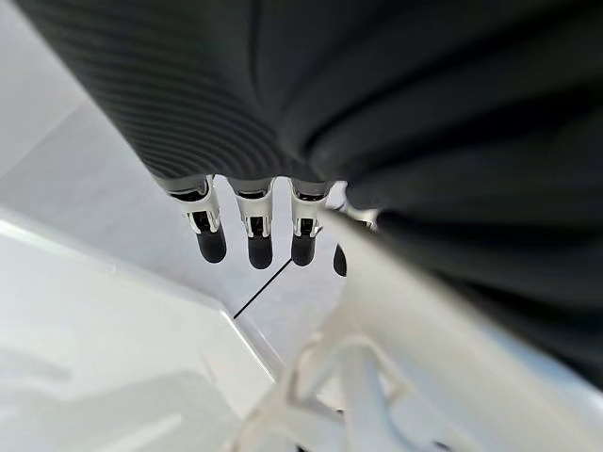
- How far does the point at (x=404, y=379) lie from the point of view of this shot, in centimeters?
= 7.8
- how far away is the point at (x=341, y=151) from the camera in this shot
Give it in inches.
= 2.7
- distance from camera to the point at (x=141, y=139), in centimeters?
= 8.2
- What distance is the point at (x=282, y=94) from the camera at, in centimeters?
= 6.2
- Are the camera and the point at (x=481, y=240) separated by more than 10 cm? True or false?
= false
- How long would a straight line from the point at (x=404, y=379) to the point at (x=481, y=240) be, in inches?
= 1.7
